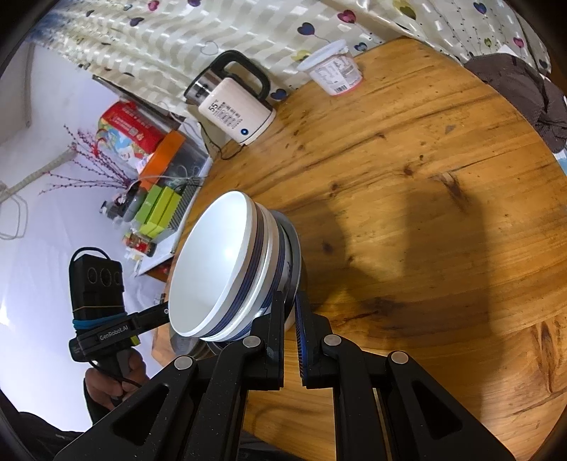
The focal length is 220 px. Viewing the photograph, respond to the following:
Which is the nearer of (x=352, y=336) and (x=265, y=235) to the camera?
(x=265, y=235)

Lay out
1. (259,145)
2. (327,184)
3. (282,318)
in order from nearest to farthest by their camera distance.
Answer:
(282,318)
(327,184)
(259,145)

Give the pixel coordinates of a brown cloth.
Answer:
[525,92]

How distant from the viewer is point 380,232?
0.18 m

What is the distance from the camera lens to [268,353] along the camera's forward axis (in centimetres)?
7.4

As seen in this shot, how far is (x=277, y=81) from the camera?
1.699 feet

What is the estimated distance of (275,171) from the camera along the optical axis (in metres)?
0.37

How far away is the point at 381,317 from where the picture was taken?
14.7 centimetres

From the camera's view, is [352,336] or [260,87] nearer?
[352,336]

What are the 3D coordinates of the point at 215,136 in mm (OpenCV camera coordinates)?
(-245, -381, 706)

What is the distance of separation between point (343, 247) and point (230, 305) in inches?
5.01

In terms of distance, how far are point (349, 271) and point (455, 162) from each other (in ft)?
0.48

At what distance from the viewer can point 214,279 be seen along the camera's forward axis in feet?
0.61

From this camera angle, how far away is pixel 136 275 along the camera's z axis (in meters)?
1.05

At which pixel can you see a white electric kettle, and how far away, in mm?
(237,106), 467 mm

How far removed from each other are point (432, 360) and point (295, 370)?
0.395ft

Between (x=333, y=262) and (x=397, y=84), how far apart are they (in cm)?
30.5

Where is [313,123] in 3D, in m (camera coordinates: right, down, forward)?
(0.055, -0.216, 0.359)

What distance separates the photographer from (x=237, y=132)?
524 mm
